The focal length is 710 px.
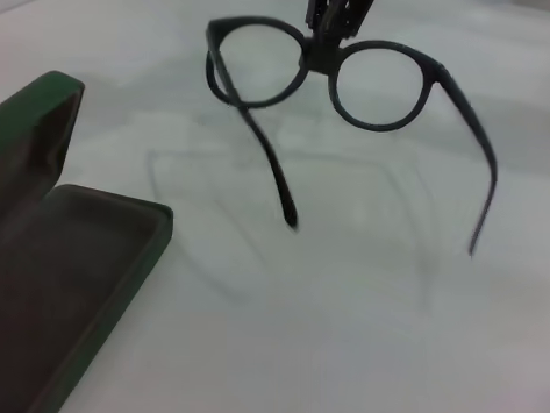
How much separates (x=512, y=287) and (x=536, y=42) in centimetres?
41.5

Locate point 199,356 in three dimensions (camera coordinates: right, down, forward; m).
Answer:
(-0.032, 0.063, 0.298)

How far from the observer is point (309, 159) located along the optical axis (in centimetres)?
45.1

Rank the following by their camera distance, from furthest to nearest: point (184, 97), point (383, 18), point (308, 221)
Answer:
point (383, 18) → point (184, 97) → point (308, 221)

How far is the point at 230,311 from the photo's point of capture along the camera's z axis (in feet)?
1.061

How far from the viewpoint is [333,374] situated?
29.8 cm

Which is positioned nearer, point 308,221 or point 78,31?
point 308,221

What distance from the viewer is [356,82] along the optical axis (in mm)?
567

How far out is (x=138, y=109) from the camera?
48.3 cm

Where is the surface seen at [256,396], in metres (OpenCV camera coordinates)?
(-0.007, 0.075, 0.283)

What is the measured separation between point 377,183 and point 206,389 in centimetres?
19.7

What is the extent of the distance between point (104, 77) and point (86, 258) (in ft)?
0.776

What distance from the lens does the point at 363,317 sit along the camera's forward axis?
13.01 inches

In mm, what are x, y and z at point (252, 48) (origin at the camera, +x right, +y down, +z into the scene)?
(-19, -137, 607)

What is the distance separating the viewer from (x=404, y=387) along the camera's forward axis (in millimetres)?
296

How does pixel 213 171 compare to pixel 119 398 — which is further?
pixel 213 171

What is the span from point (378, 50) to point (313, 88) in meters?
0.120

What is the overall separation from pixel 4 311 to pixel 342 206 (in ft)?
0.641

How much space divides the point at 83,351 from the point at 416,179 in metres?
0.243

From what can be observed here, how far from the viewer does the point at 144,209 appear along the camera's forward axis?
35.6 cm

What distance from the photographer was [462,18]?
2.438ft

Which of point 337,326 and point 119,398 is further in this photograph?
point 337,326

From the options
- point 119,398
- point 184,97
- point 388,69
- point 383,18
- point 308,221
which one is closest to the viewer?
point 119,398
